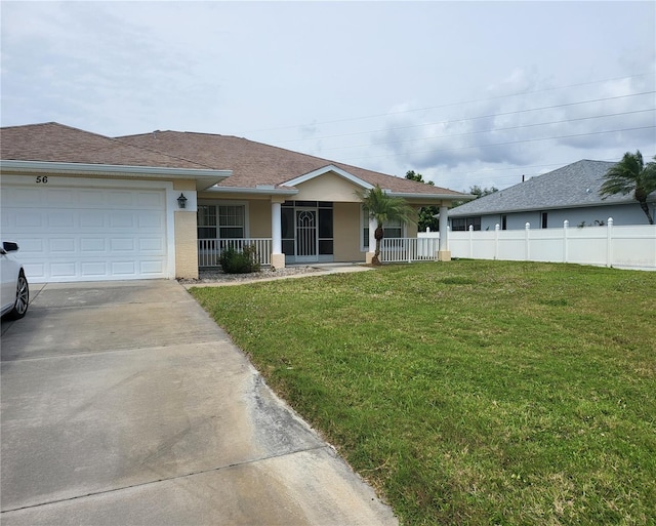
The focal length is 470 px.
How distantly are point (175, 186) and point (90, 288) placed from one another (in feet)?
11.3

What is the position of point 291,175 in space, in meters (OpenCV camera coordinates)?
(-1.37, -3.28, 17.59)

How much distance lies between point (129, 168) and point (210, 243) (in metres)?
5.69

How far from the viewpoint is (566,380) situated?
15.0 ft

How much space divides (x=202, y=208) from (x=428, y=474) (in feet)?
50.7

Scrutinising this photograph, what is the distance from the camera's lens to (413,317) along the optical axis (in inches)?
295

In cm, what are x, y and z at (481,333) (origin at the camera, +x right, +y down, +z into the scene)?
(211, 97, 643)

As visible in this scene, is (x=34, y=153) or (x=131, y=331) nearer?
(x=131, y=331)

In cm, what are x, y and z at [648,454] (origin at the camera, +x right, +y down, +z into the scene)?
(216, 129, 315)

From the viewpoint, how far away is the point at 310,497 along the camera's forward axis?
2928mm

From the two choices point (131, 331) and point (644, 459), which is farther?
point (131, 331)

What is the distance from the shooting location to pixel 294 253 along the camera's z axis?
760 inches

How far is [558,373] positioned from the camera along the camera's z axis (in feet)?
15.7

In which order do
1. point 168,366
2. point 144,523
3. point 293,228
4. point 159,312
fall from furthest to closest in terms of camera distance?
1. point 293,228
2. point 159,312
3. point 168,366
4. point 144,523

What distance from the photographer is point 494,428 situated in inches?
140

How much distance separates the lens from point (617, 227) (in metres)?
17.8

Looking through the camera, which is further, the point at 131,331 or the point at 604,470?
the point at 131,331

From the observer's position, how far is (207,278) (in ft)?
43.7

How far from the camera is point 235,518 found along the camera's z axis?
272 cm

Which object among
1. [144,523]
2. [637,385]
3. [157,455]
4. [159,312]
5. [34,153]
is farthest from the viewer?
[34,153]

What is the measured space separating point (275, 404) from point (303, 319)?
302cm

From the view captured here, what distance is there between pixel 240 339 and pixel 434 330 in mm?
2698

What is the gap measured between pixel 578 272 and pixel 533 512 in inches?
547
